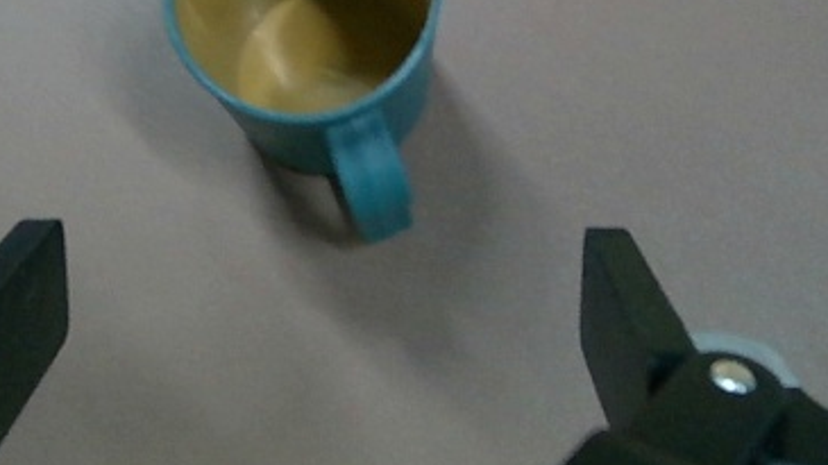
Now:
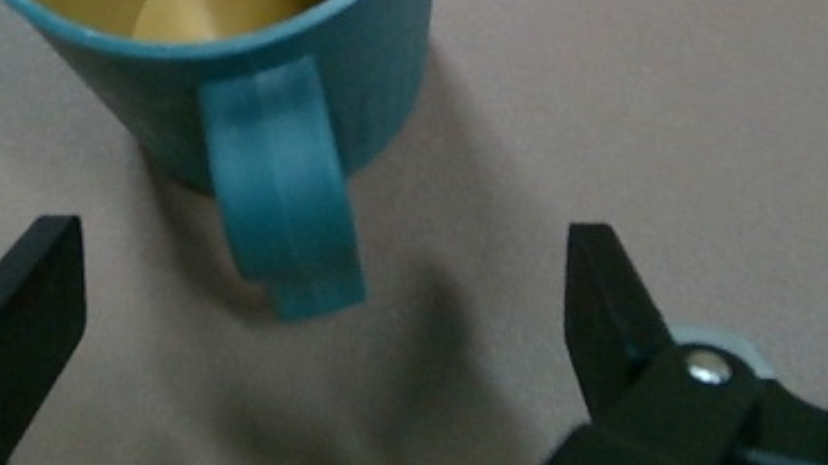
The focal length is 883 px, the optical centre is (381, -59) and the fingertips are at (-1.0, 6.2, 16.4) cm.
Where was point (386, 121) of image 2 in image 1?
[412, 117]
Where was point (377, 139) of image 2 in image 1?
[406, 127]
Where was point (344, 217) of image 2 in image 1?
[406, 190]
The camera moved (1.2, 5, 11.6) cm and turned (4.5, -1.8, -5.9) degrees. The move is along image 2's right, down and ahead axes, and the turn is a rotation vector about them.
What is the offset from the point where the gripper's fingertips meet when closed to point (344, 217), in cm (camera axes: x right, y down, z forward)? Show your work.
Same point in image 1: (406, 190)
Lens distortion: small
With the camera's turn undone = (406, 190) rotated by (-4.5, 1.8, 5.9) degrees = (405, 270)
Shift in x = 405 - 344 = 61 px
Pixels from centre = 405 - 381 = 24 px
Depth = (focal length × move right - pixels from centre × move ahead) / shift = (883 × 1.2 - 24 × 11.6) / 61 = (1059.6 - 278.4) / 61 = 781.2 / 61 = 12.8 cm
Right of the camera = (x - centre x) × depth / focal length = (344 - 381) × 12.8 / 883 = -0.5 cm
Down from the camera = (y - centre y) × depth / focal length = (217 - (-59)) × 12.8 / 883 = 4.0 cm
From the fingertips = (right, down, depth) - fingertips = (-0.5, 4.0, 12.8) - (-1.0, 6.2, 16.4) = (0.5, -2.2, -3.6) cm
Would the fingertips close on that exact spot? no
